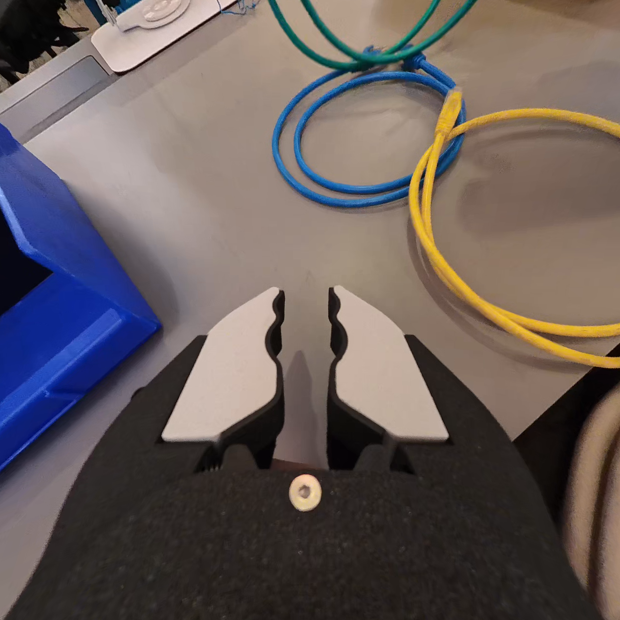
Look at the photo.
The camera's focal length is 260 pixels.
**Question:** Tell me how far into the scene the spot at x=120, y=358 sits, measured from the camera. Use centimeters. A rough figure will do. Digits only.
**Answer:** 17

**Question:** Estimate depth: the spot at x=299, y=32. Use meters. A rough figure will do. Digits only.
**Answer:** 0.31

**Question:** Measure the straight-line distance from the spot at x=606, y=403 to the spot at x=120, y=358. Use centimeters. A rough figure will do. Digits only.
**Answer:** 29

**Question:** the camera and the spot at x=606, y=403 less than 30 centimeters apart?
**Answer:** yes

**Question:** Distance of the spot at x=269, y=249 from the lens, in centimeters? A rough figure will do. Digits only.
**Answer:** 21

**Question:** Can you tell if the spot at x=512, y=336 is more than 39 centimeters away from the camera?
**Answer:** no

